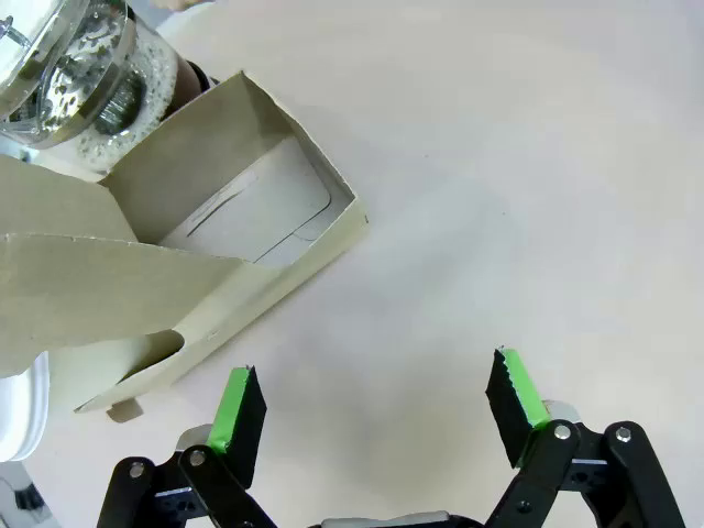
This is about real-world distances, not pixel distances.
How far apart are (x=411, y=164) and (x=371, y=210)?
0.127 ft

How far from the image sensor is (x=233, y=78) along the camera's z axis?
0.17 meters

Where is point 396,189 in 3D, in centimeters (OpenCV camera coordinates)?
(2.7, -4.9, 23.9)

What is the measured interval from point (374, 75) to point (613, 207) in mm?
181

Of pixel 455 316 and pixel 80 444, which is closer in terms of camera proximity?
pixel 455 316

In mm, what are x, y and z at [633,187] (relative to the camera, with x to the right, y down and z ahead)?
(189, -55, 217)

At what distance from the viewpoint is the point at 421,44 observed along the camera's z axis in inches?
9.56

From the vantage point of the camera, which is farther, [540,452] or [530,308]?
[530,308]

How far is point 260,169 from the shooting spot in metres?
0.25

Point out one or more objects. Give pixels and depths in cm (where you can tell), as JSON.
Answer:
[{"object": "glass jug", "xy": [78, 78]}, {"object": "cardboard carrier", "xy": [210, 176], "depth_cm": 23.3}]

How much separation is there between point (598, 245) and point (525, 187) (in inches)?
2.41

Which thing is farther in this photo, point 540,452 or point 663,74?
point 663,74

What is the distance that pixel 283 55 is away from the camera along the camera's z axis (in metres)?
0.26

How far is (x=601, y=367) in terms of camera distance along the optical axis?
0.21 m

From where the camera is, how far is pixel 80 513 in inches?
10.30

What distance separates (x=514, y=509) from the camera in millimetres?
66

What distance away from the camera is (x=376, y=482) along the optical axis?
229 mm

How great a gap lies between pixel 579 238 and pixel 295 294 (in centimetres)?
18.2
